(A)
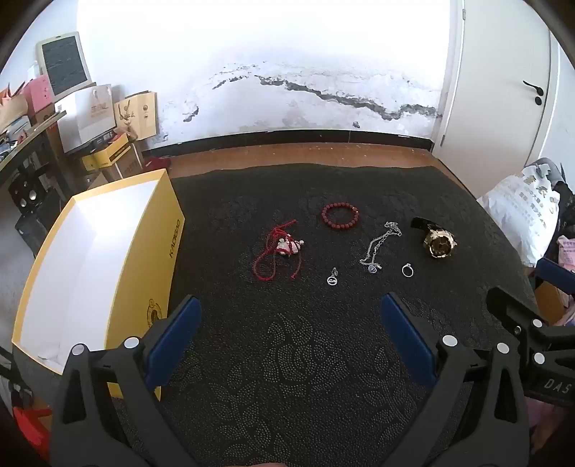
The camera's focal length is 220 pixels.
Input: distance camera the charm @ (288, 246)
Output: 0.310 metres.
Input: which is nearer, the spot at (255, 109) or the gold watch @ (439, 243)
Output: The gold watch @ (439, 243).
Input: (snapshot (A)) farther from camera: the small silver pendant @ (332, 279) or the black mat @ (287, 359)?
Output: The small silver pendant.
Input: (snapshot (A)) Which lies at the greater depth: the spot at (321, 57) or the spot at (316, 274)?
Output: The spot at (321, 57).
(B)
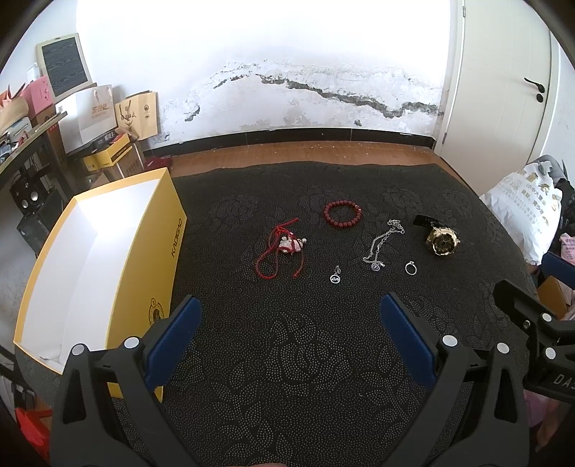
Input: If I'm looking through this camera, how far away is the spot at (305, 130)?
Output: 1.496 metres.
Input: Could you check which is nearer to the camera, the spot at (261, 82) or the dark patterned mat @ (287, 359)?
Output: The dark patterned mat @ (287, 359).
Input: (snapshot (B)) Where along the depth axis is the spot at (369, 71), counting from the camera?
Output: 1.171 metres.
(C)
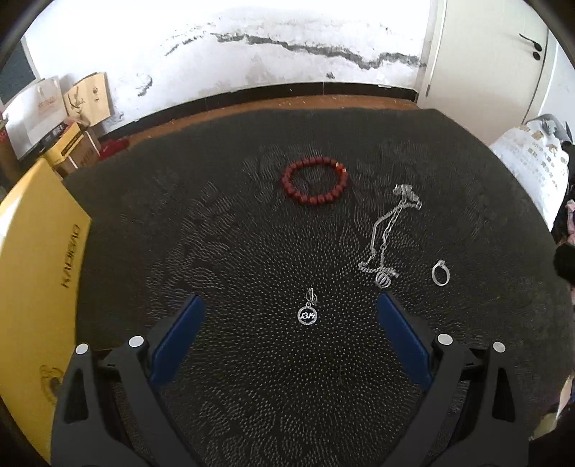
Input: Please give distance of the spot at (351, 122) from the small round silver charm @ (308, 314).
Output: 0.265 metres.
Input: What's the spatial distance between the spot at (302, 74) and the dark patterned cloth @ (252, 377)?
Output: 1.542 metres.
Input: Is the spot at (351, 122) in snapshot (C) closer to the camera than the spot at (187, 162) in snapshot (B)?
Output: Yep.
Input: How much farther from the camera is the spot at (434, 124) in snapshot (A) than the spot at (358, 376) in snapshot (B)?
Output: 1.239 metres.
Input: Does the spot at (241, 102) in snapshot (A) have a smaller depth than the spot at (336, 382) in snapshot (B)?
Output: Nope.
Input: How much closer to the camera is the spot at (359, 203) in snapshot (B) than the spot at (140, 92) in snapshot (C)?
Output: 0.571 metres.
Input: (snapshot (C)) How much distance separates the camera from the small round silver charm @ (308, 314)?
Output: 0.142 metres.
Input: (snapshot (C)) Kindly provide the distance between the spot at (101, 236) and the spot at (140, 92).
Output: 1.411 metres.
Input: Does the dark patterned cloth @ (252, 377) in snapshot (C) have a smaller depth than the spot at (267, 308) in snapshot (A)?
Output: Yep.
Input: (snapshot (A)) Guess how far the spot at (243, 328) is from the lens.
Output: 0.240 metres.
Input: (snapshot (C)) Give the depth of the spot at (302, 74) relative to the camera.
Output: 1.168 metres.
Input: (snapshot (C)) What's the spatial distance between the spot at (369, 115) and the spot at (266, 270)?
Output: 0.293 metres.
